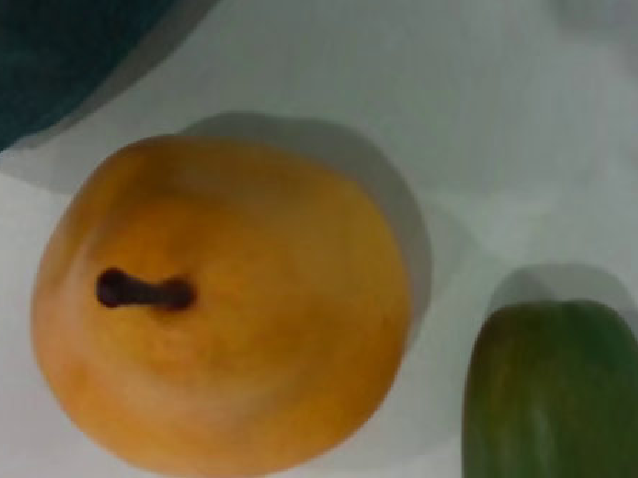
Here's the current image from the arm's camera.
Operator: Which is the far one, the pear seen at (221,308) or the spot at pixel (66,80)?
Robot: the spot at pixel (66,80)
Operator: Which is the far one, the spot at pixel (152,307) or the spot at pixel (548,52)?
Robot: the spot at pixel (548,52)
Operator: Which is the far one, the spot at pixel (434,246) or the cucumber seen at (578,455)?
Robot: the spot at pixel (434,246)
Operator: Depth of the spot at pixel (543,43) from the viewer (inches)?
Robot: about 8.4 inches
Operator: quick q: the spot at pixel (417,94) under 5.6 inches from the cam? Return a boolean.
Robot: false
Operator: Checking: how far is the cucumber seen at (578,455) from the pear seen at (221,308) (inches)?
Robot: about 2.9 inches
